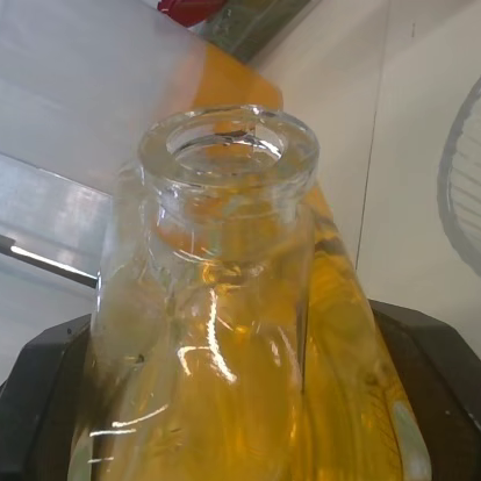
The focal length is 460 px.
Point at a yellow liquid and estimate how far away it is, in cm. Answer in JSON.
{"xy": [155, 476], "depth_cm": 6.2}
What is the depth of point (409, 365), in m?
0.071
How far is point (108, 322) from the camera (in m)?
0.077
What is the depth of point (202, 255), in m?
0.076
